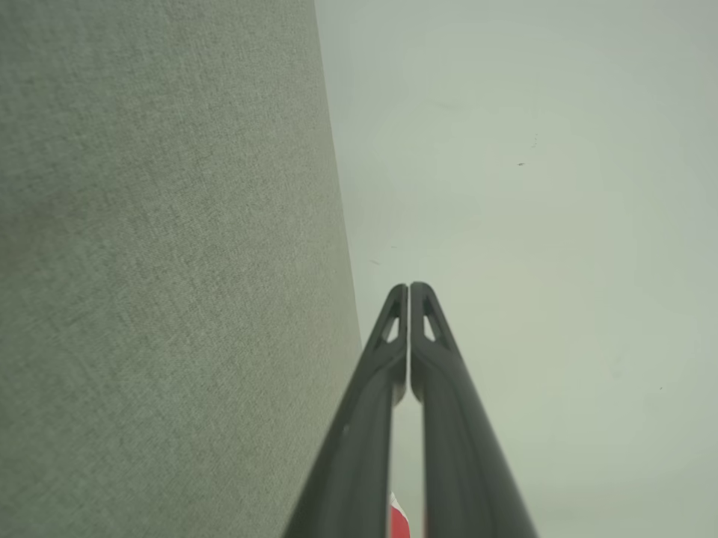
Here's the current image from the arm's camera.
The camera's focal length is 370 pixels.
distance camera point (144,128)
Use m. The z-distance from the camera to point (144,128) is 0.185 m.
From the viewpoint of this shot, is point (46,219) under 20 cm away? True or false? True.
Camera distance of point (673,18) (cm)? In camera coordinates, point (673,18) has a depth of 42.9 cm.
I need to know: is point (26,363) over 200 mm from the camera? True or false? False.
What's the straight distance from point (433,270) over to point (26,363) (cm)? The distance separating point (433,270) and point (26,363) is roughly 57.8 cm.
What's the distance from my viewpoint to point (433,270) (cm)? From the lens, point (433,270) is about 65.2 cm away.
